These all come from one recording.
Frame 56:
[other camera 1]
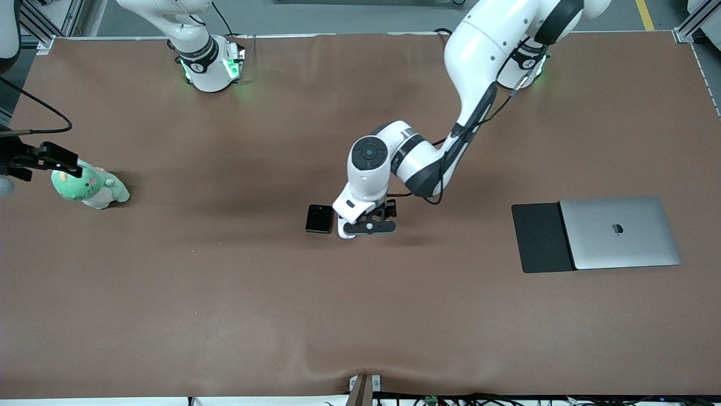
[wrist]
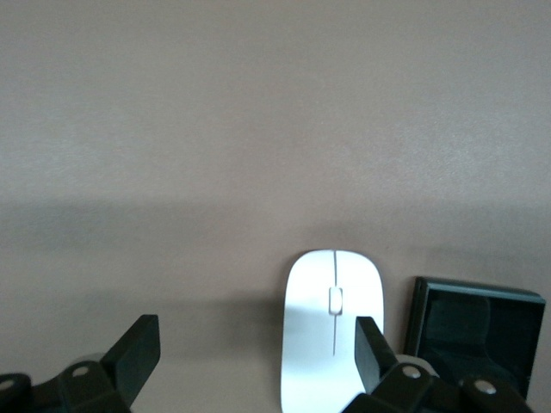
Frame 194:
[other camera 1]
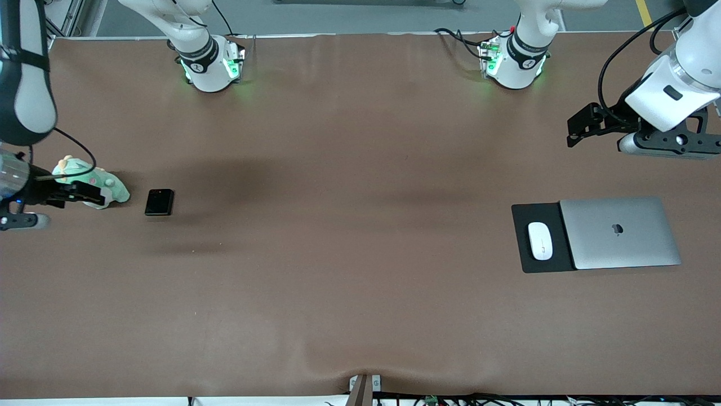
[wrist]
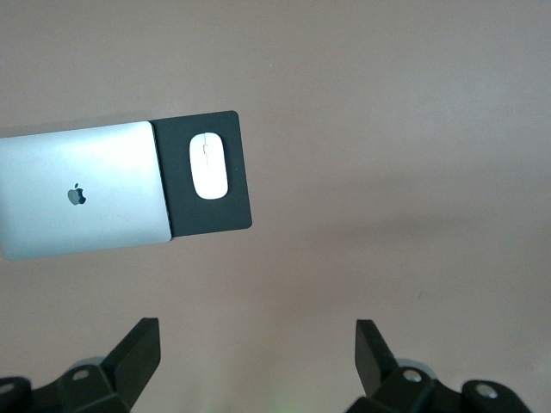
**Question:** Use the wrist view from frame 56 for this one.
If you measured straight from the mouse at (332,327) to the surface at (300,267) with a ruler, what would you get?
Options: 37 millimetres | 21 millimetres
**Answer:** 37 millimetres

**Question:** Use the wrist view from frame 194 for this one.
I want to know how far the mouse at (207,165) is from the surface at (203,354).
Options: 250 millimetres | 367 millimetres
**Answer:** 367 millimetres

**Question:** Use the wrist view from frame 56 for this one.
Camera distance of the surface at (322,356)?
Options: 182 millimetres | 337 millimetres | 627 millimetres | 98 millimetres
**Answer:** 182 millimetres

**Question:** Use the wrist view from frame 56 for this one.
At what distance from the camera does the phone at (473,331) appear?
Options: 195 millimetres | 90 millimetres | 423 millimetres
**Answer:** 195 millimetres

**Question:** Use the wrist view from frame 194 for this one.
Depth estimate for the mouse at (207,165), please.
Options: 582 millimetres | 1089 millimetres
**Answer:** 582 millimetres

